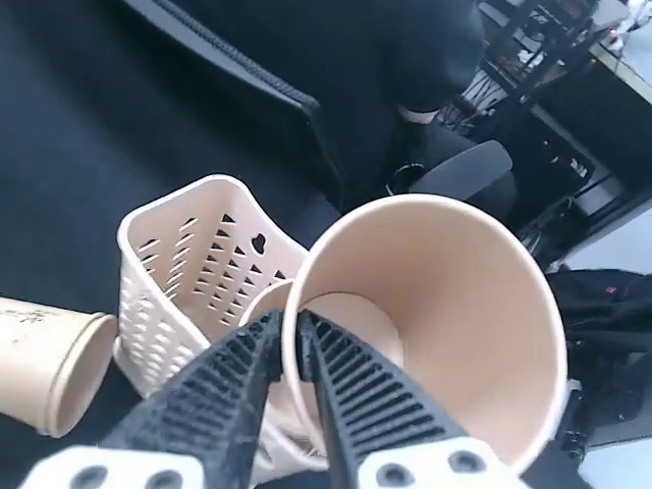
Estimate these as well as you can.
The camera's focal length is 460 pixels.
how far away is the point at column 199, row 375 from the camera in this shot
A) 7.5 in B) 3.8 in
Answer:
B)
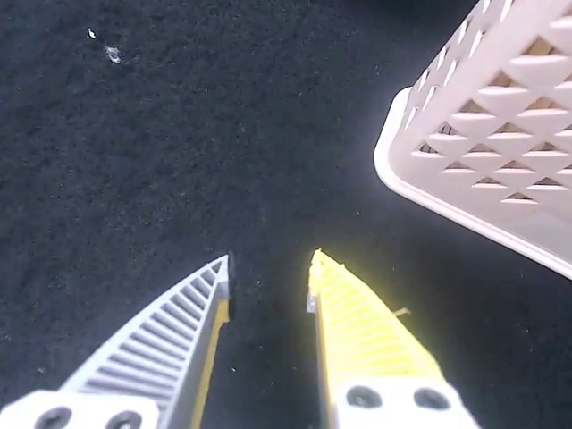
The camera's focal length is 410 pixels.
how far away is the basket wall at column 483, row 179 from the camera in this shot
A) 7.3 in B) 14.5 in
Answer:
A)
